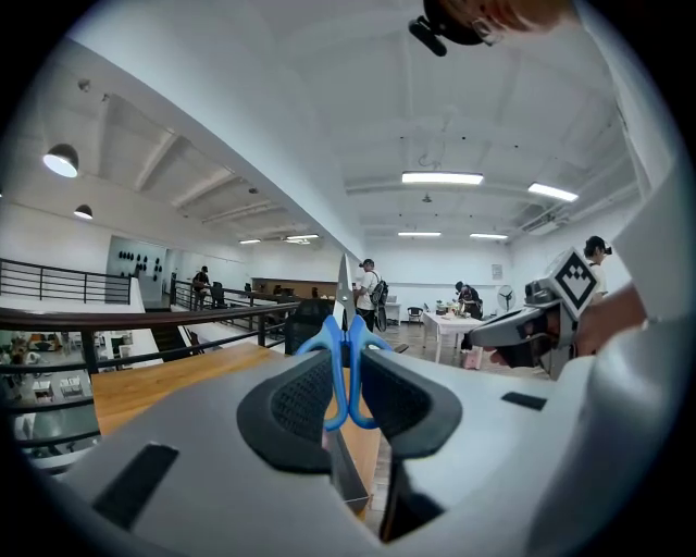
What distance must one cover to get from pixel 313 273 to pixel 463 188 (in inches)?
209.48

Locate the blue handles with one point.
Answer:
(346, 364)

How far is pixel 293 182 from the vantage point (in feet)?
5.610

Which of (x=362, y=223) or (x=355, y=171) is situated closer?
(x=355, y=171)

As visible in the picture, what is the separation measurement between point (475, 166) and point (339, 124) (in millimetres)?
2778

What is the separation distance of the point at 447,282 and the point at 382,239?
299.0cm

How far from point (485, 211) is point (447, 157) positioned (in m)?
2.670

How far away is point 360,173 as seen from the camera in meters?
3.193

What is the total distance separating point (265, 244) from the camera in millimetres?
6182

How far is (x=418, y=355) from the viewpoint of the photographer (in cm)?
295.2

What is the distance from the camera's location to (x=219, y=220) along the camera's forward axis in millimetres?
4632

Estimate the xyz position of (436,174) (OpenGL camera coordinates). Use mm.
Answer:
(1340, 1490, -2049)

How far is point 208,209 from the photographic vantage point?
410.2cm

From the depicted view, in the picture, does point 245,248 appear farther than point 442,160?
Yes

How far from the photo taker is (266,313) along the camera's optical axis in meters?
1.450

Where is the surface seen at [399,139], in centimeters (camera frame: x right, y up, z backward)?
(89.8, 228.9, -225.6)

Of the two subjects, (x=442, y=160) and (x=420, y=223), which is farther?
(x=420, y=223)

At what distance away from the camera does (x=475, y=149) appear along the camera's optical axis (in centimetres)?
207.7
